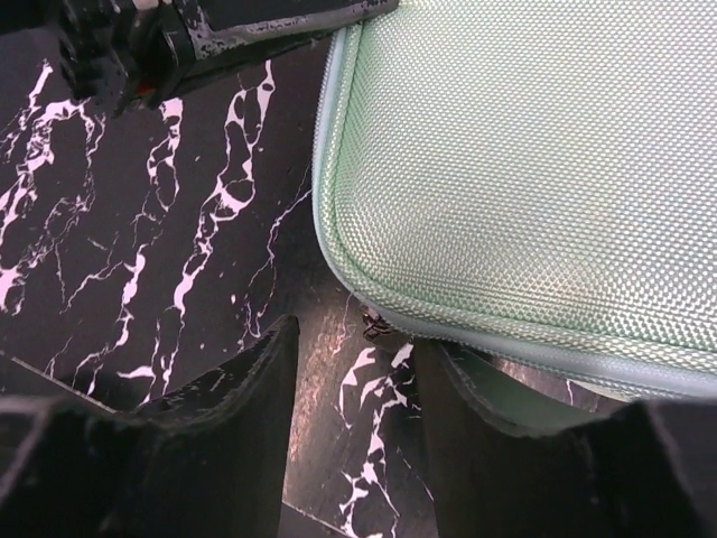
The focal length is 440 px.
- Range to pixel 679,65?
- I'd estimate 11.7 cm.
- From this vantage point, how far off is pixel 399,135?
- It's 13.0 cm away.
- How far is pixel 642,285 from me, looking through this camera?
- Pixel 642,285 sits about 10.8 cm away.
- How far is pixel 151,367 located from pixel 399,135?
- roughly 18.8 cm
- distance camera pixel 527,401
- Somewhere near 7.8 cm.
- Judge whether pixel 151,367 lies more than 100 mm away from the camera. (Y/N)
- Y
